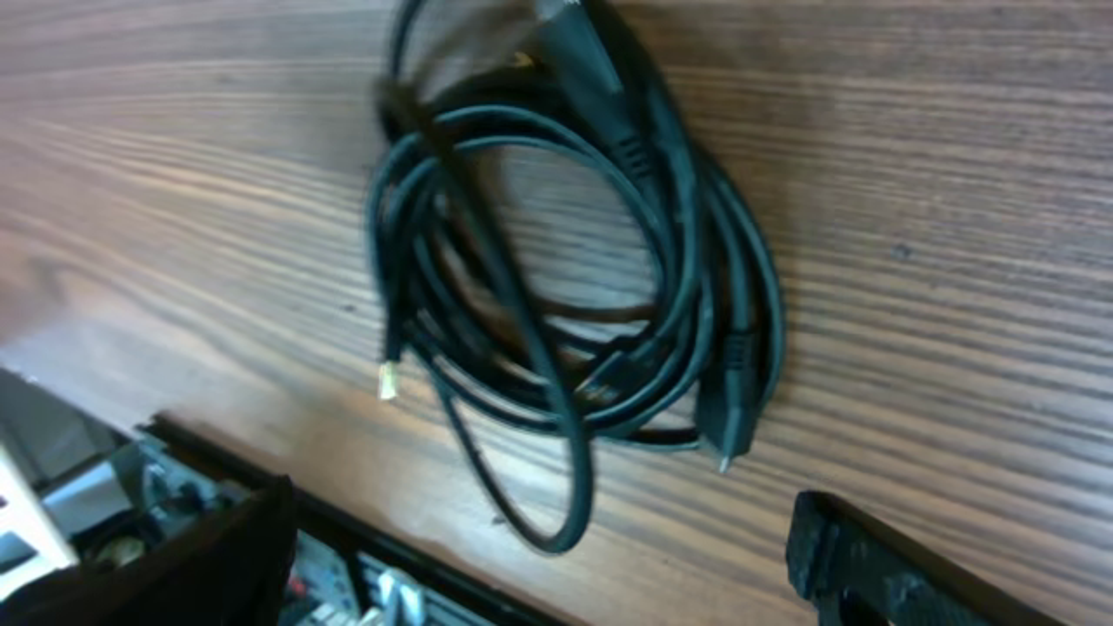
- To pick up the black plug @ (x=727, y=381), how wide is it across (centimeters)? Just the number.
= 1.7
